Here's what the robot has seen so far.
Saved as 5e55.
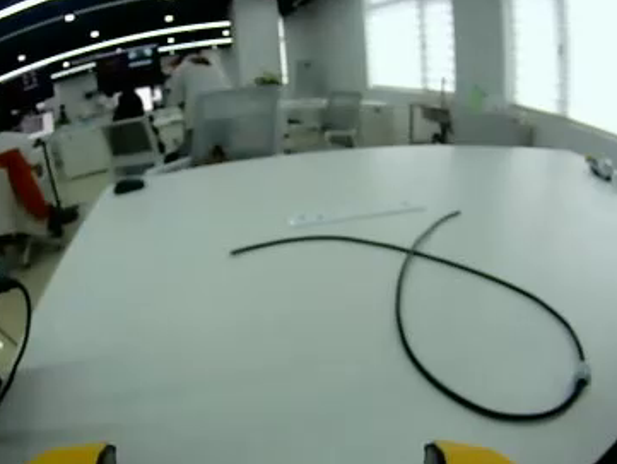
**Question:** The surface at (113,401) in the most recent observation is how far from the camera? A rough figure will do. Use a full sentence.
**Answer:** The z-distance from the camera to the surface at (113,401) in the most recent observation is 0.24 meters.

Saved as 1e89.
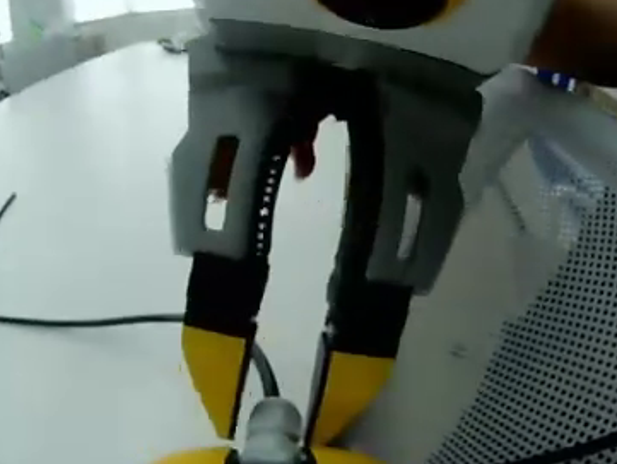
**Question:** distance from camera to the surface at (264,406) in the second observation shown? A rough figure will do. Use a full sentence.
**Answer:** Measured from the camera, the surface at (264,406) in the second observation shown is 0.11 meters away.

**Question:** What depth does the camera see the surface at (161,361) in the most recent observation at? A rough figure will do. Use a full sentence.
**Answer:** The range from the camera to the surface at (161,361) in the most recent observation is 0.24 meters.

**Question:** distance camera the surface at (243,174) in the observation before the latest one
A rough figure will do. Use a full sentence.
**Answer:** The z-distance from the camera to the surface at (243,174) in the observation before the latest one is 0.74 meters.

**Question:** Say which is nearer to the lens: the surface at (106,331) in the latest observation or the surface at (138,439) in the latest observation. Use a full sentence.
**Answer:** The surface at (106,331) in the latest observation and the surface at (138,439) in the latest observation differ in depth, and the closer of them is the surface at (138,439) in the latest observation.

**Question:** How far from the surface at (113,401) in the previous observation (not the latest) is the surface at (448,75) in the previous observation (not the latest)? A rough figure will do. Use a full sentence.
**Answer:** The distance of the surface at (448,75) in the previous observation (not the latest) from the surface at (113,401) in the previous observation (not the latest) is about 3.04 meters.

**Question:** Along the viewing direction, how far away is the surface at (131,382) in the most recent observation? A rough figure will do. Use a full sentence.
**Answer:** The range from the camera to the surface at (131,382) in the most recent observation is 0.22 meters.

